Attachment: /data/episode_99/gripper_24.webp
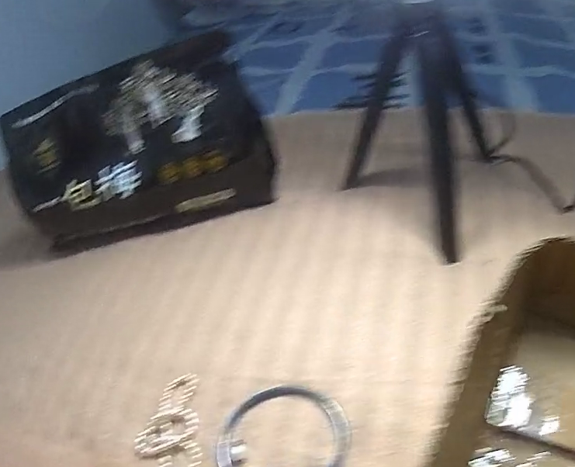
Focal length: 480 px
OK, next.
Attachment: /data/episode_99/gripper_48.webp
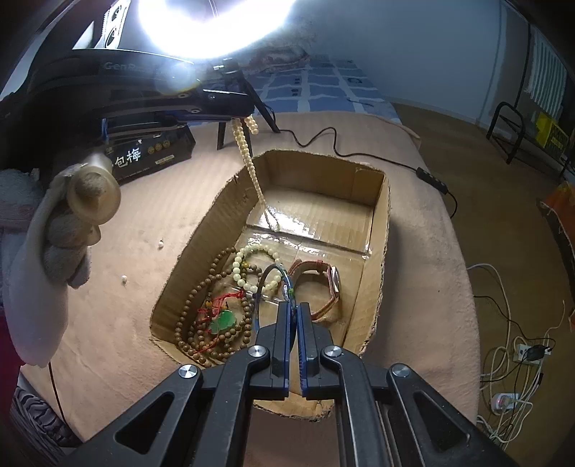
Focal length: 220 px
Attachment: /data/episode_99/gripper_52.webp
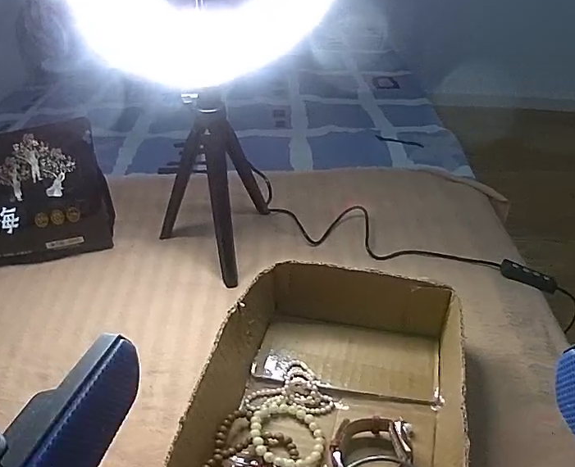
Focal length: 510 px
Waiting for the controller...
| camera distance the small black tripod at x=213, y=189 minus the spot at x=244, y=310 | 10.1 cm |
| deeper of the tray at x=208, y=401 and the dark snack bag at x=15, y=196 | the dark snack bag |
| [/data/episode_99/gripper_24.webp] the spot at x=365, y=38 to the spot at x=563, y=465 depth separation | 57.7 cm |
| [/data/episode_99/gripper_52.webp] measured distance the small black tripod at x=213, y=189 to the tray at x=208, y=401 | 23.4 cm |
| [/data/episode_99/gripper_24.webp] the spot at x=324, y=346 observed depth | 28.5 cm |
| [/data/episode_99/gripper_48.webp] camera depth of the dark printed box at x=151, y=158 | 37.9 cm |
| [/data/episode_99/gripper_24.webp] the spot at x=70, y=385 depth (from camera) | 31.3 cm |
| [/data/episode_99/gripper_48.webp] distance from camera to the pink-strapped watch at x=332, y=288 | 20.4 cm |
